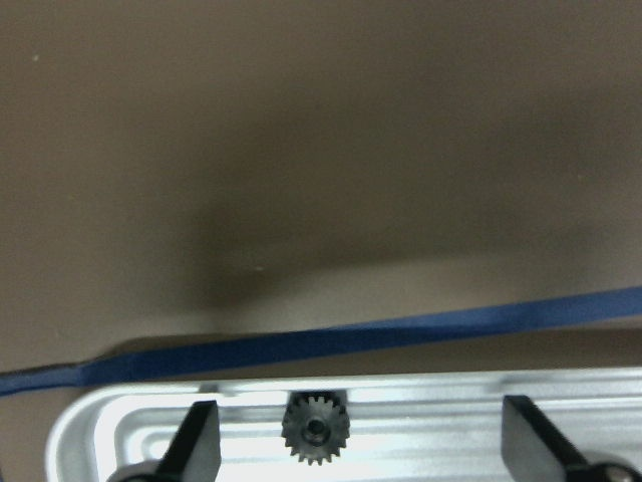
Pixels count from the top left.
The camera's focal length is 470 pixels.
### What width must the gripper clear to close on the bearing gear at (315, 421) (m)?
0.021 m

